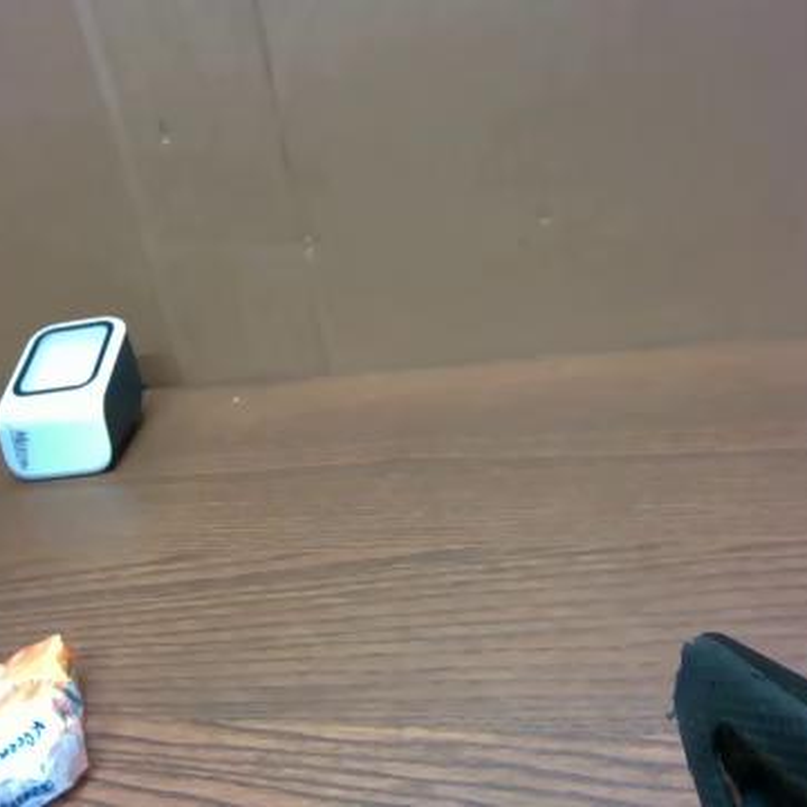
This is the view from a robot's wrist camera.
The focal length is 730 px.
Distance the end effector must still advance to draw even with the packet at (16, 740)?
139 millimeters
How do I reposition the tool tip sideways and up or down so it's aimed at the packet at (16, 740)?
left by 130 millimeters and down by 179 millimeters
